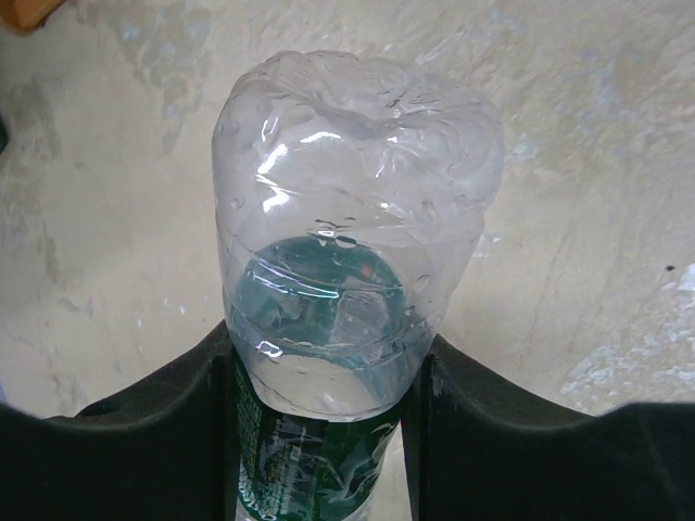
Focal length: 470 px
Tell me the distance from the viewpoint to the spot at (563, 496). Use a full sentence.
From the viewpoint of this photo, the spot at (563, 496) is 4.7 cm away.

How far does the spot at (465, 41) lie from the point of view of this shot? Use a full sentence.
The estimated depth of the spot at (465, 41) from the camera is 24.9 cm.

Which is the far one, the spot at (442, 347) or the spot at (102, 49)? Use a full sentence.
Comparing the spot at (442, 347) with the spot at (102, 49), the object at greater depth is the spot at (102, 49).

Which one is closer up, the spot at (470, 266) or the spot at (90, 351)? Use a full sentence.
Measured from the camera, the closer of the spot at (470, 266) and the spot at (90, 351) is the spot at (470, 266).

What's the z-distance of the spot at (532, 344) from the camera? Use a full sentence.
The depth of the spot at (532, 344) is 27.7 cm.

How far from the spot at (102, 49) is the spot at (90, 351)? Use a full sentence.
A straight line from the spot at (90, 351) to the spot at (102, 49) would be 33.0 cm long.

